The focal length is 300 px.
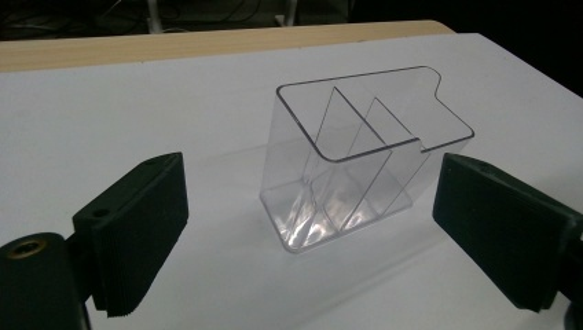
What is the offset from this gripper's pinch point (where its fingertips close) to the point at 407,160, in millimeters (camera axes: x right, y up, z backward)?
(59, 10, -63)

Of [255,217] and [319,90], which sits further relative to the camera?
[255,217]

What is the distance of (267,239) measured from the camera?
0.717 ft

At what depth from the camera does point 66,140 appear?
0.243m

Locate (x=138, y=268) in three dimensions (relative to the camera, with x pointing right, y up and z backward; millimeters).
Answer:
(-36, -24, -70)

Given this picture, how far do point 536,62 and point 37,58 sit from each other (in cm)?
104.1

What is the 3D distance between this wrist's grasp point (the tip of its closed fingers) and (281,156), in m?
0.071

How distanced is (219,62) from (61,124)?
17.2 cm

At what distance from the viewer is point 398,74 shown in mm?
212

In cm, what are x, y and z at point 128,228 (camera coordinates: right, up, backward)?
(-3.6, -1.4, -6.5)

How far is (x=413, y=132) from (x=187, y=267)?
0.194 m

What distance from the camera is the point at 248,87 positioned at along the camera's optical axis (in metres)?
0.330

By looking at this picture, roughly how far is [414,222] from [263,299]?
14.2 cm

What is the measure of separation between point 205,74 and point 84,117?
0.126 m

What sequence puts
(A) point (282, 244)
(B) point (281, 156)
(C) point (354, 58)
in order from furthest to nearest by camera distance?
1. (C) point (354, 58)
2. (A) point (282, 244)
3. (B) point (281, 156)

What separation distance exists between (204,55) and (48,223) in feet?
0.886

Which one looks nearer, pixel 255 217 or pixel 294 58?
pixel 255 217

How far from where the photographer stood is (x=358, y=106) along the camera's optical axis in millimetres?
214

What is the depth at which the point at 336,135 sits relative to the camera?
208mm

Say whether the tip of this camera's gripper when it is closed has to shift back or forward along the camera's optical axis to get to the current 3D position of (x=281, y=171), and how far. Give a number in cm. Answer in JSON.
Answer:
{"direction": "forward", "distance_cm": 7.5}

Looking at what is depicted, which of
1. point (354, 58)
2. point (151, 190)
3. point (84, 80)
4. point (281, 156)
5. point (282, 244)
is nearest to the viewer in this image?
point (151, 190)

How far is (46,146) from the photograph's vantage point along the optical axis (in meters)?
0.237

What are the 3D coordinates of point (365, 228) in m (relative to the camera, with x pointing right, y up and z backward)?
(0.059, -0.051, -0.239)

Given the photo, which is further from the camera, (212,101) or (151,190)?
(212,101)

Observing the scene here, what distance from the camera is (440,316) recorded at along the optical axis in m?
0.203

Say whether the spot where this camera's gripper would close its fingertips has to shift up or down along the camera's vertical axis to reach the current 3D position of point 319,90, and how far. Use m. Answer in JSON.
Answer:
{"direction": "up", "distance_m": 0.054}

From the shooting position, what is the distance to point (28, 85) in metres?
0.275
